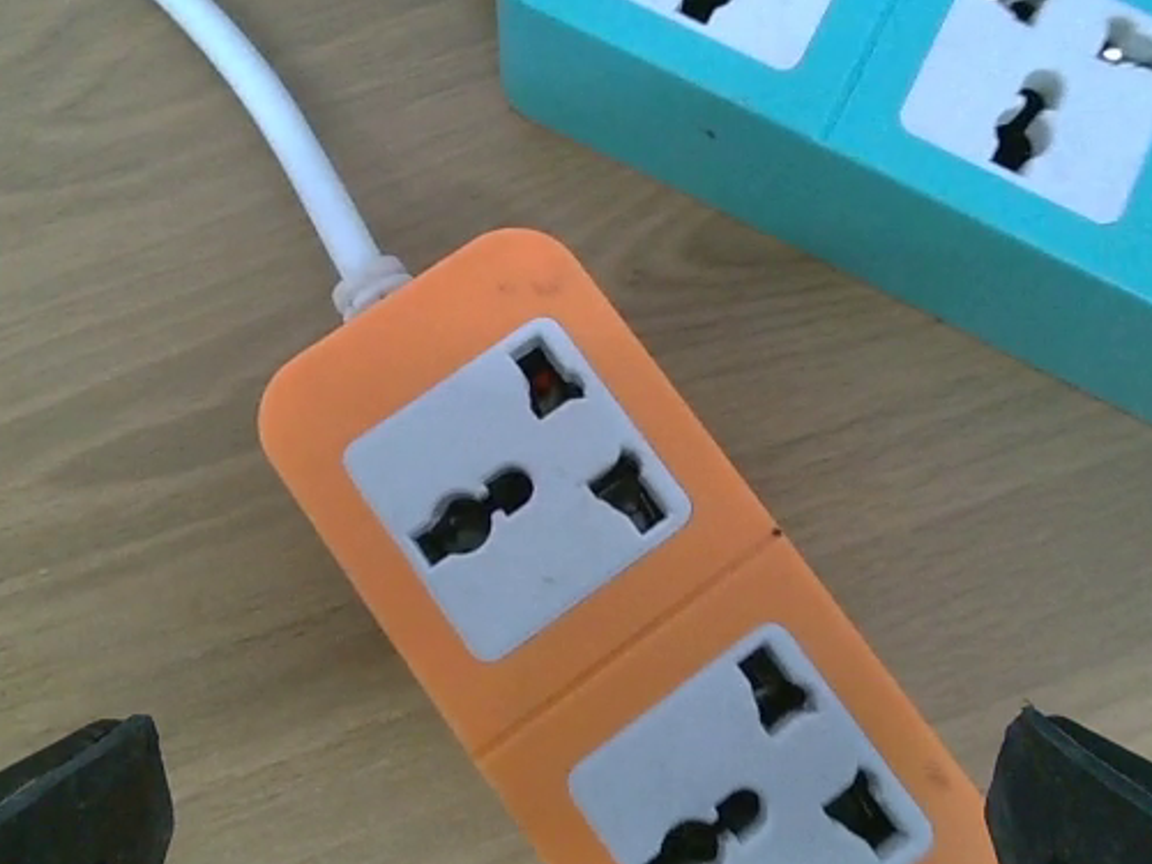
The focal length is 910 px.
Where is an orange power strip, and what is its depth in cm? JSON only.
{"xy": [703, 662], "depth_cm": 11.1}
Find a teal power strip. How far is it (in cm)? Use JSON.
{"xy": [966, 104], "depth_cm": 12.5}
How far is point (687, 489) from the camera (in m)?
0.12
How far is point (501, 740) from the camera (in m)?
0.11
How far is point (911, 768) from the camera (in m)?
0.11
